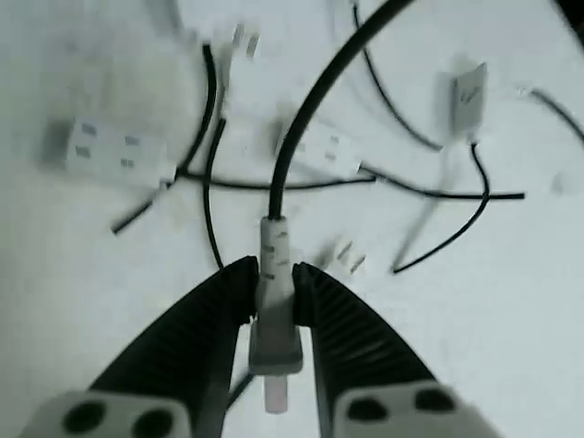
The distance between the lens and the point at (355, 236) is 11.3 inches.
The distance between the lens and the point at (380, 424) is 2.8 inches.
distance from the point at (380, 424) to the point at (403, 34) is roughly 12.2 inches
